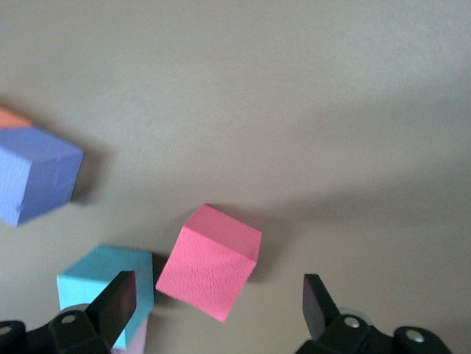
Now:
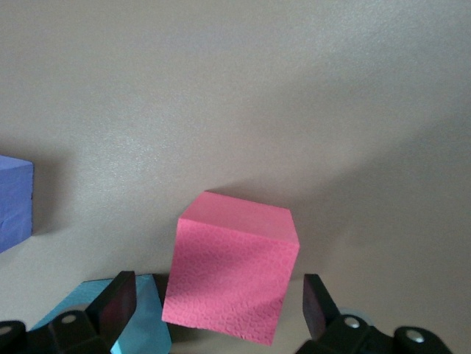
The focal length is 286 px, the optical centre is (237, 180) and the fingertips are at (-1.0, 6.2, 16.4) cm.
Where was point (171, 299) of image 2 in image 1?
[165, 277]
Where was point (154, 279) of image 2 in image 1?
[152, 256]
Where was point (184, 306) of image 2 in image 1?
[172, 283]
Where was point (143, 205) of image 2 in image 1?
[157, 201]
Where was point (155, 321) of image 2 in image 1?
[147, 286]
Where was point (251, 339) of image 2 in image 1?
[211, 314]
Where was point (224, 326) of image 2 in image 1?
[195, 301]
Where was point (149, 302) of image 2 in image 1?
[146, 273]
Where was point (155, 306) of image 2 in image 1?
[149, 276]
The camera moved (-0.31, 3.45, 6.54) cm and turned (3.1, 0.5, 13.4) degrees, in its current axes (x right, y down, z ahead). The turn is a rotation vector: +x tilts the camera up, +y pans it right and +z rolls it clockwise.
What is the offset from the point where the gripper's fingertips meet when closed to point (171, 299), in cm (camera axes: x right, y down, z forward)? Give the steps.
In image 1: (165, 277)
Lens distortion: small
Without the rotation = (165, 277) rotated by (-3.1, -0.5, -13.4) degrees = (188, 309)
Shift in x = 188 - 171 = 17 px
Pixels from centre = 188 - 237 = -49 px
Depth = (focal length * move right - pixels from centre * move ahead) / shift = (286 * (-0.31) - (-49) * 6.54) / 17 = (-88.66 - (-320.46)) / 17 = 231.8 / 17 = 13.6 cm
Right of the camera = (x - centre x) * depth / focal length = (171 - 237) * 13.6 / 286 = -3.1 cm
Down from the camera = (y - centre y) * depth / focal length = (299 - 180) * 13.6 / 286 = 5.7 cm
Offset = (right, down, depth) - fingertips = (-3.1, 5.7, 13.6) - (-1.0, 6.2, 16.4) = (-2.1, -0.5, -2.8) cm
Would the fingertips close on that exact spot? maybe
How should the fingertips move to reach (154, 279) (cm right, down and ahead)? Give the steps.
In image 1: (152, 256)
Lens distortion: small
Without the rotation = (152, 256) rotated by (-3.1, -0.5, -13.4) degrees = (170, 291)
Shift in x = 170 - 154 = 16 px
Pixels from centre = 170 - 237 = -67 px
Depth = (focal length * move right - pixels from centre * move ahead) / shift = (286 * (-0.31) - (-67) * 6.54) / 16 = (-88.66 - (-438.18)) / 16 = 349.52 / 16 = 21.8 cm
Right of the camera = (x - centre x) * depth / focal length = (154 - 237) * 21.8 / 286 = -6.3 cm
Down from the camera = (y - centre y) * depth / focal length = (279 - 180) * 21.8 / 286 = 7.5 cm
Offset = (right, down, depth) - fingertips = (-6.3, 7.5, 21.8) - (-1.0, 6.2, 16.4) = (-5.3, 1.3, 5.4) cm
Would the fingertips close on that exact spot? no
